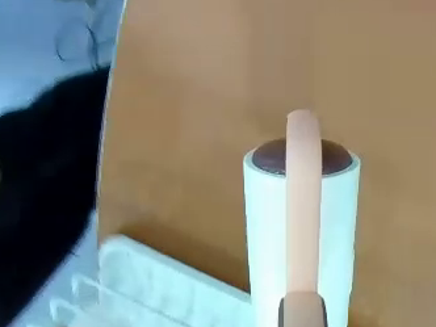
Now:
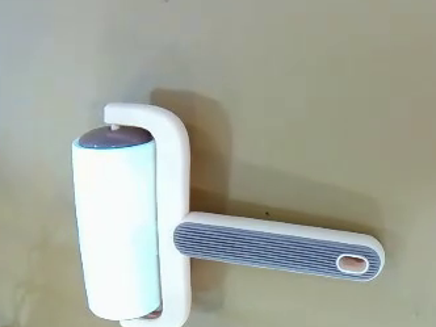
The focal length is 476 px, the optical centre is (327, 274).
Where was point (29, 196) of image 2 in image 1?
[206, 98]
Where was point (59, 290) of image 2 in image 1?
[214, 186]
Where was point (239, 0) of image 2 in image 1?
out of view
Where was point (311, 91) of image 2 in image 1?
out of view
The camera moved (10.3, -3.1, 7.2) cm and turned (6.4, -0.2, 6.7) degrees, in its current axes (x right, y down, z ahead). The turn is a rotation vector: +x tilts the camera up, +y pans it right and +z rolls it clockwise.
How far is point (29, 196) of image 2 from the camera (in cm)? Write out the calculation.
Match in image 1: (206, 98)
Lens distortion: too large to triangulate
Depth ~ 28.5 cm
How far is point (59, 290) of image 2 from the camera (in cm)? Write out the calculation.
Match in image 1: (214, 186)
Lens distortion: too large to triangulate
Depth ~ 32.0 cm
